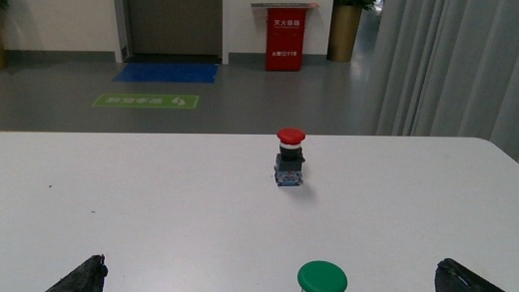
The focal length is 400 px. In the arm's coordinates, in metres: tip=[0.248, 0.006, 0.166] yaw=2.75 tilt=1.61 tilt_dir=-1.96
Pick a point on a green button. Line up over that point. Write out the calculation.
Green button: at (322, 279)
Where the gripper would land: below the image
Gap right in the image: about 0.056 m
Gap up in the image: about 0.148 m
Image right, in the arm's axes = (cos(yaw), sin(yaw)) = (cos(2.75), sin(2.75)) = (-0.924, 0.382)
Image up, in the arm's axes = (-sin(yaw), cos(yaw)) = (-0.382, -0.924)
Move = gap right * image right + gap up * image up = 0.056 * (-0.924, 0.382) + 0.148 * (-0.382, -0.924) = (-0.108, -0.115) m
Goal = tip + move = (0.248, 0.006) + (-0.108, -0.115) = (0.140, -0.109) m
Distance to move = sqrt((-0.108)^2 + (-0.115)^2) = 0.158 m
Lined up before moving (within 0.02 m)? 0.158 >= 0.02, so no
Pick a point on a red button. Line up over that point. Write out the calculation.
Red button: at (291, 136)
Where the gripper would land: below the image
Gap right in the image: about 0.069 m
Gap up in the image: about 0.419 m
Image right, in the arm's axes = (cos(yaw), sin(yaw)) = (cos(2.75), sin(2.75)) = (-0.924, 0.382)
Image up, in the arm's axes = (-sin(yaw), cos(yaw)) = (-0.382, -0.924)
Move = gap right * image right + gap up * image up = 0.069 * (-0.924, 0.382) + 0.419 * (-0.382, -0.924) = (-0.224, -0.361) m
Goal = tip + move = (0.248, 0.006) + (-0.224, -0.361) = (0.024, -0.355) m
Distance to move = sqrt((-0.224)^2 + (-0.361)^2) = 0.425 m
Lined up before moving (within 0.02 m)? 0.425 >= 0.02, so no
